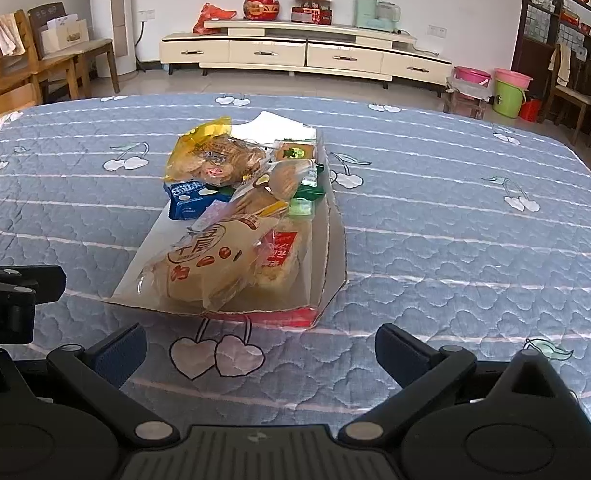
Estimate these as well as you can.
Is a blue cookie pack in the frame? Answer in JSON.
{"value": true}
